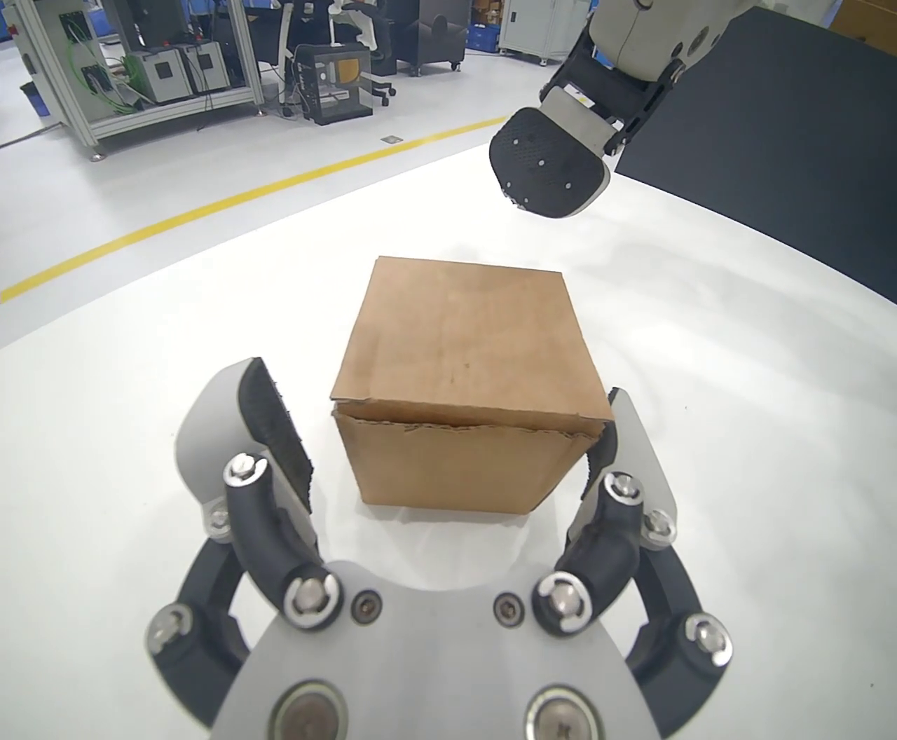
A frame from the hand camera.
required jaw opening for the little ragged	7.9 cm
the little ragged distance from lens	9.9 cm
